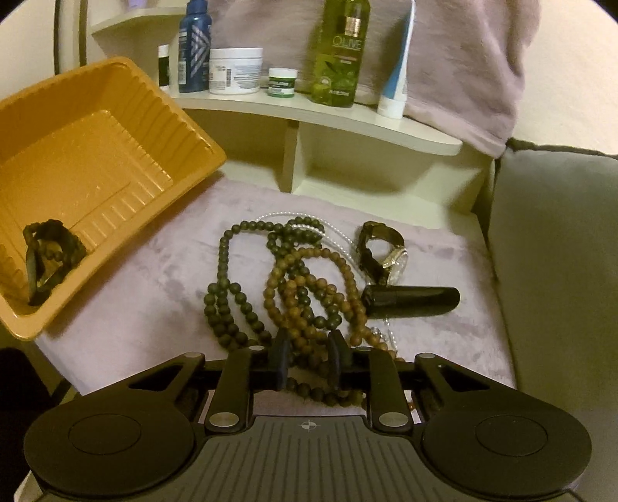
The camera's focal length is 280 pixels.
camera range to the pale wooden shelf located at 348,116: 247 millimeters
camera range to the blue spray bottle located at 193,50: 259 millimeters
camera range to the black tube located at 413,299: 197 millimeters
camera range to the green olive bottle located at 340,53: 229 millimeters
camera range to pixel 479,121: 254 millimeters
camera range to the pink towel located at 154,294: 191 millimeters
